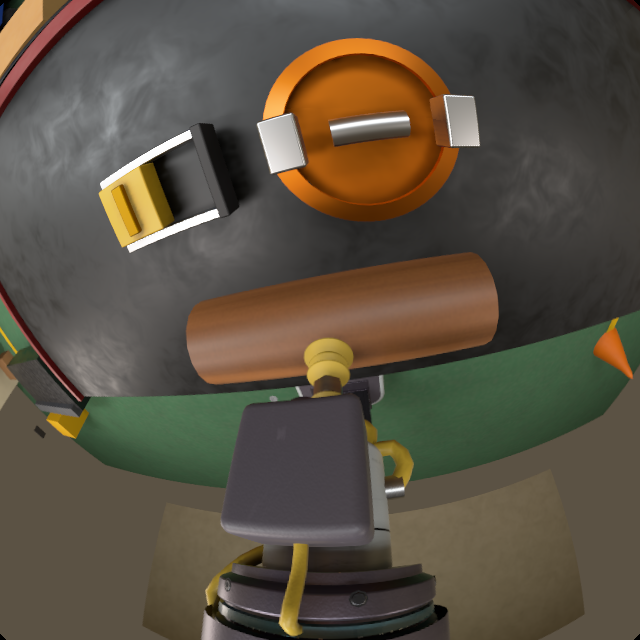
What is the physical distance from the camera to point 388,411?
2006mm

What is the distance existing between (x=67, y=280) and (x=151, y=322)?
203 mm

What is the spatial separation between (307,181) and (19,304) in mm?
766

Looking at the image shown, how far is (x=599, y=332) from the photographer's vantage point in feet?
4.875

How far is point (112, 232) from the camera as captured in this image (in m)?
0.291

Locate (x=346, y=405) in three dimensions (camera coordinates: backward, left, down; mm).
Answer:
(-61, -6, 20)

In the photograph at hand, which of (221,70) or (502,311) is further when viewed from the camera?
(502,311)

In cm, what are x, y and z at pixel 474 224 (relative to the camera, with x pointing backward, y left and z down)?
(-28.3, -19.2, -11.9)

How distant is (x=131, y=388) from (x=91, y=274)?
30.7cm

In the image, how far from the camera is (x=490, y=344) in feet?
1.328

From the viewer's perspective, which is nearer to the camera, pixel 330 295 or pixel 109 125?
pixel 330 295

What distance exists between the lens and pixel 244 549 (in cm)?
442.1

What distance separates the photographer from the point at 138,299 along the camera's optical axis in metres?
0.362

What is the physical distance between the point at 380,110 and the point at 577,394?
3.688 m

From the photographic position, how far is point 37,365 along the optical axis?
4.720 feet

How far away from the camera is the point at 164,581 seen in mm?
3585

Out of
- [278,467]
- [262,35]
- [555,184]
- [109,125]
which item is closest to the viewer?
[278,467]

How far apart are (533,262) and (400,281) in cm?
33.5

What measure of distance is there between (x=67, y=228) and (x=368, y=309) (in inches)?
18.59

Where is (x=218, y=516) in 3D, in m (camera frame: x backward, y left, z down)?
(-5.158, 2.530, 4.897)

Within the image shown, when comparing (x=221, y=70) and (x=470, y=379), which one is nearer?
(x=221, y=70)

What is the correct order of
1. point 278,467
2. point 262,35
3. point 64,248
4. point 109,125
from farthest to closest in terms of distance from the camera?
point 64,248
point 109,125
point 262,35
point 278,467

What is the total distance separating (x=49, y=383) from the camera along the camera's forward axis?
1.590m
